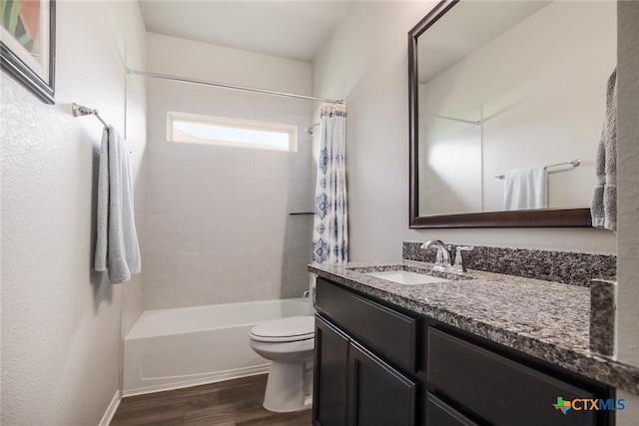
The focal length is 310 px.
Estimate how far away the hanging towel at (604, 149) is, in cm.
64.0
